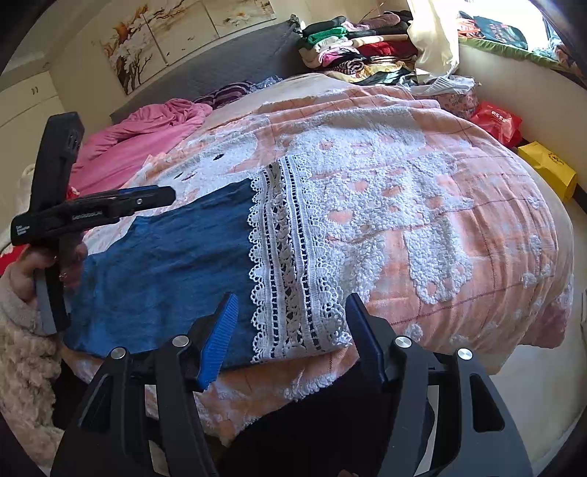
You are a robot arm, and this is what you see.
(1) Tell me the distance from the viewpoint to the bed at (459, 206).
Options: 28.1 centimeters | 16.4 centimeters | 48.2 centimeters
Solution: 16.4 centimeters
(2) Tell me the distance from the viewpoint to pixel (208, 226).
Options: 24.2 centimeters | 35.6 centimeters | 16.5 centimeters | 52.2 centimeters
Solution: 24.2 centimeters
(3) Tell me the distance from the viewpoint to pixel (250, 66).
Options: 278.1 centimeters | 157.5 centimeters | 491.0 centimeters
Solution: 157.5 centimeters
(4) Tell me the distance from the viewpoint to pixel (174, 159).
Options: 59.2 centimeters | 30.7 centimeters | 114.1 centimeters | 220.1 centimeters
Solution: 59.2 centimeters
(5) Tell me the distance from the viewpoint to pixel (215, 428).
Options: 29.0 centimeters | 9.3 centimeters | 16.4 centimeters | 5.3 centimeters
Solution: 16.4 centimeters
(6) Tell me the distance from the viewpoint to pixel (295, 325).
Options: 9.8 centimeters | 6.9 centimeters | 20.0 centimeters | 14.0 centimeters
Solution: 14.0 centimeters
